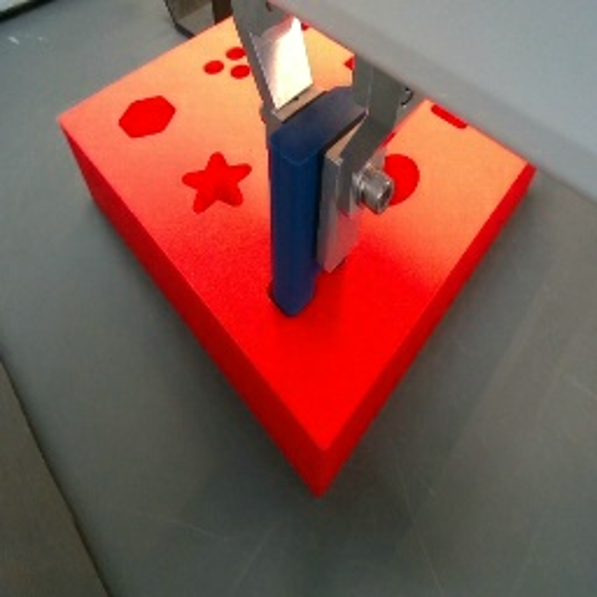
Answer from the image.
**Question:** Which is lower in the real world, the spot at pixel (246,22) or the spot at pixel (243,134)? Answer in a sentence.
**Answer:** The one that's lower is the spot at pixel (243,134).

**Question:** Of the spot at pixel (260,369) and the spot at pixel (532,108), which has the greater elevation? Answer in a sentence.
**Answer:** The one that's higher is the spot at pixel (532,108).

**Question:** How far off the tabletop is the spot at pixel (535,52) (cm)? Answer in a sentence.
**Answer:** The spot at pixel (535,52) is 15.1 centimeters above the tabletop.

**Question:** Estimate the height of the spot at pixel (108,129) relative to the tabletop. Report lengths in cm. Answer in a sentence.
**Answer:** The spot at pixel (108,129) is 4.9 centimeters above the tabletop.

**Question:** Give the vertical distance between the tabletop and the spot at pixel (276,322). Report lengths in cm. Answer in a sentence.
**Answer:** Relative to the tabletop, the height of the spot at pixel (276,322) is 4.8 centimeters.

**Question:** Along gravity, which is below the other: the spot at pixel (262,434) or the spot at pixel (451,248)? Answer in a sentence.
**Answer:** The one that's lower is the spot at pixel (262,434).

